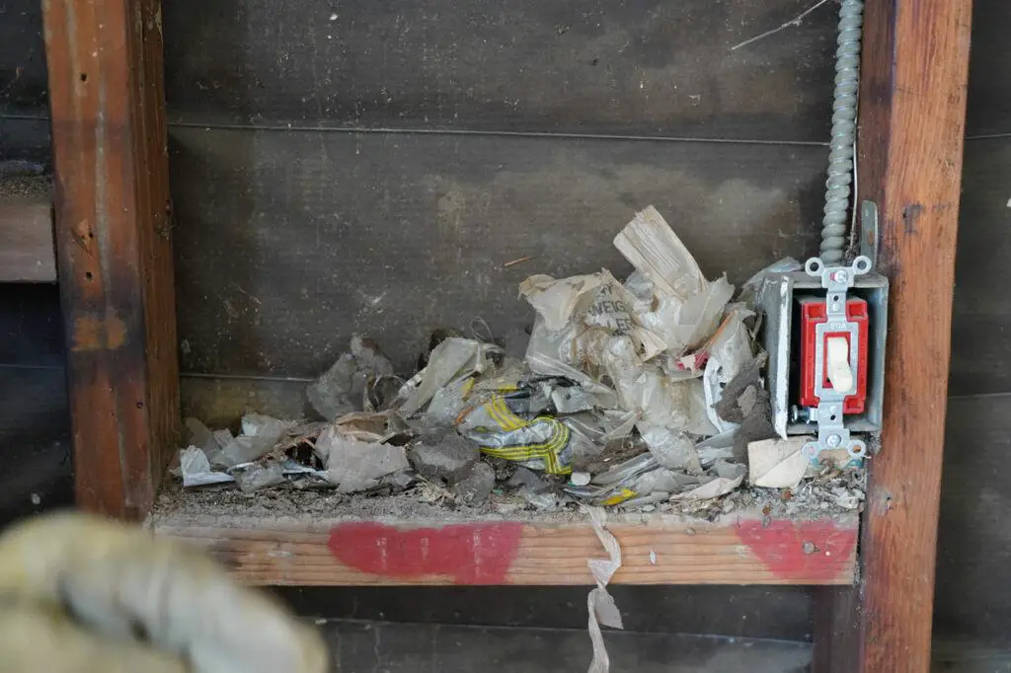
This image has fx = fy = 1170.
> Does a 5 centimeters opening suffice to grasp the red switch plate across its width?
yes
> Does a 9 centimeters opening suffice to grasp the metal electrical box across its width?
yes
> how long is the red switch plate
It's 6.1 centimeters long.
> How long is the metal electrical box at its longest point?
About 9.9 centimeters, I think.
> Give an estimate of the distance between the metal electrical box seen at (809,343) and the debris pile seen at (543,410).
Estimated: 14.9 centimeters.
